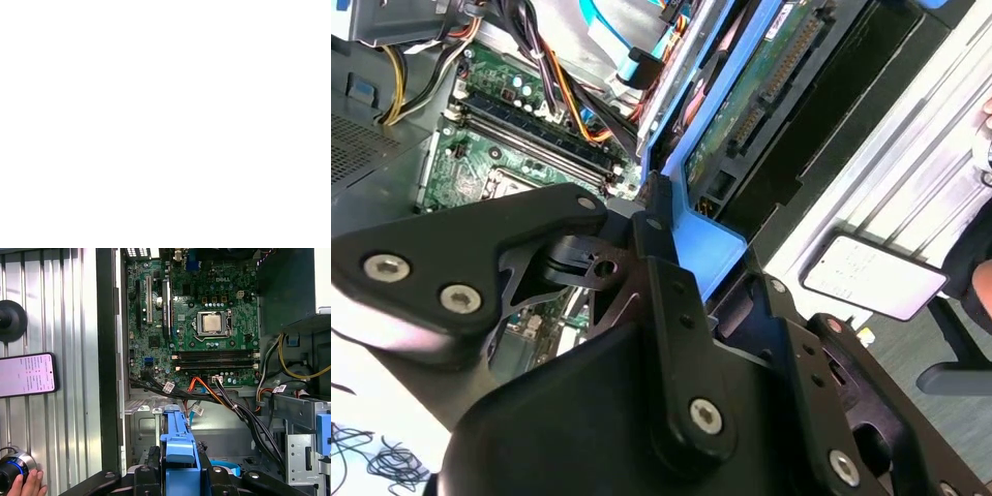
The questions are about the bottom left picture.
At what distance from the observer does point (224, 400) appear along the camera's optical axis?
33.2 centimetres

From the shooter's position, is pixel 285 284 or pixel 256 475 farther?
pixel 285 284

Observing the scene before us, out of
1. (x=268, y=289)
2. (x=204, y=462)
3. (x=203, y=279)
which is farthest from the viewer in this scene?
(x=203, y=279)

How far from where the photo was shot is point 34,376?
0.396 m

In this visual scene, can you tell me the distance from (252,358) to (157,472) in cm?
32.4

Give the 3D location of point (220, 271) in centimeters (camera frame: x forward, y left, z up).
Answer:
(38.3, -10.4, 19.3)

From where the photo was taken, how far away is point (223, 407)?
40.1 centimetres

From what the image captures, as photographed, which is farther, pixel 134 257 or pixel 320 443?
pixel 134 257

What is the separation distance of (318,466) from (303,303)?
0.203 meters

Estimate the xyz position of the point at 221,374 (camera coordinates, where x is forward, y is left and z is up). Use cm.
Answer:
(37.3, -10.1, 0.0)

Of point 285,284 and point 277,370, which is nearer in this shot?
point 285,284

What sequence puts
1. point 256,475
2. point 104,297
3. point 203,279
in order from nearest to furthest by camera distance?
point 256,475
point 104,297
point 203,279

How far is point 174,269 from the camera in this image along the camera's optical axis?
387 mm

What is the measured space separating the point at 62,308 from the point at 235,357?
353mm

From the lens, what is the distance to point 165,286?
31.9cm

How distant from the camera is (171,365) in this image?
0.383 meters

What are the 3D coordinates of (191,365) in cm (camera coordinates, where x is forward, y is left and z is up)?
(37.6, -4.8, 1.6)

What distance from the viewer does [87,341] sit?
40.5cm

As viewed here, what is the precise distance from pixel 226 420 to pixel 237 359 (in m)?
0.120

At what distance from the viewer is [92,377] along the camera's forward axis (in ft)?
1.331

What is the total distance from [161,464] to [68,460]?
364 millimetres

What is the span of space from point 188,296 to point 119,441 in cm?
28.6

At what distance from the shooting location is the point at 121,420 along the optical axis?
23.6 centimetres
